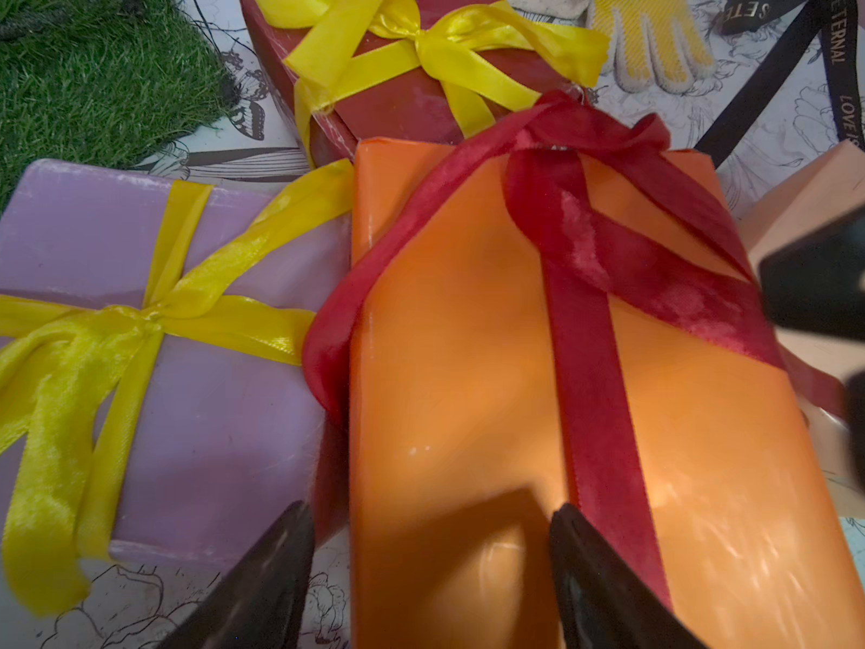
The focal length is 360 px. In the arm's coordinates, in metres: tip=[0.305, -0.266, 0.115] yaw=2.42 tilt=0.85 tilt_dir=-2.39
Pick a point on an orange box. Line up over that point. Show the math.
Orange box: pixel (459, 488)
Spot straight below the gripper: (433, 523)
Offset right in the picture ≈ 0.006 m
Offset up in the picture ≈ 0.008 m
Picture right, in the arm's axes = (cos(yaw), sin(yaw)) = (cos(2.42), sin(2.42)) = (-0.751, 0.661)
Picture up, in the arm's axes = (-sin(yaw), cos(yaw)) = (-0.661, -0.751)
Move = offset right × picture right + offset up × picture up = 0.006 × (-0.751, 0.661) + 0.008 × (-0.661, -0.751) = (-0.010, -0.002) m
Goal = tip + move = (0.305, -0.266) + (-0.010, -0.002) = (0.295, -0.268) m
Distance to move = √((-0.010)² + (-0.002)²) = 0.010 m
Already lined up (within 0.02 m)? 0.010 < 0.02, so yes
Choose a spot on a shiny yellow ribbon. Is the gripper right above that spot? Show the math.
Shiny yellow ribbon: pixel (37, 390)
Spot straight below the gripper: (433, 523)
Offset right in the picture ≈ -0.118 m
Offset up in the picture ≈ 0.033 m
Picture right, in the arm's axes = (cos(yaw), sin(yaw)) = (cos(2.42), sin(2.42)) = (-0.751, 0.661)
Picture up, in the arm's axes = (-sin(yaw), cos(yaw)) = (-0.661, -0.751)
Move = offset right × picture right + offset up × picture up = -0.118 × (-0.751, 0.661) + 0.033 × (-0.661, -0.751) = (0.067, -0.103) m
Goal = tip + move = (0.305, -0.266) + (0.067, -0.103) = (0.372, -0.369) m
Distance to move = √(0.067² + (-0.103)²) = 0.123 m
Lined up (within 0.02 m)? 0.123 ≥ 0.02, so no
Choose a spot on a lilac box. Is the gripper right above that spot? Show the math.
Lilac box: pixel (232, 415)
Spot straight below the gripper: (433, 523)
Offset right in the picture ≈ -0.065 m
Offset up in the picture ≈ 0.028 m
Picture right, in the arm's axes = (cos(yaw), sin(yaw)) = (cos(2.42), sin(2.42)) = (-0.751, 0.661)
Picture up, in the arm's axes = (-sin(yaw), cos(yaw)) = (-0.661, -0.751)
Move = offset right × picture right + offset up × picture up = -0.065 × (-0.751, 0.661) + 0.028 × (-0.661, -0.751) = (0.030, -0.064) m
Goal = tip + move = (0.305, -0.266) + (0.030, -0.064) = (0.335, -0.330) m
Distance to move = √(0.030² + (-0.064)²) = 0.071 m
Lined up (within 0.02 m)? 0.071 ≥ 0.02, so no
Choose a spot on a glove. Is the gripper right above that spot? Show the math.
Glove: pixel (661, 46)
Spot straight below the gripper: (433, 523)
Offset right in the picture ≈ 0.215 m
Offset up in the picture ≈ 0.340 m
Picture right, in the arm's axes = (cos(yaw), sin(yaw)) = (cos(2.42), sin(2.42)) = (-0.751, 0.661)
Picture up, in the arm's axes = (-sin(yaw), cos(yaw)) = (-0.661, -0.751)
Move = offset right × picture right + offset up × picture up = 0.215 × (-0.751, 0.661) + 0.340 × (-0.661, -0.751) = (-0.386, -0.113) m
Goal = tip + move = (0.305, -0.266) + (-0.386, -0.113) = (-0.081, -0.379) m
Distance to move = √((-0.386)² + (-0.113)²) = 0.402 m
Lined up (within 0.02 m)? 0.402 ≥ 0.02, so no
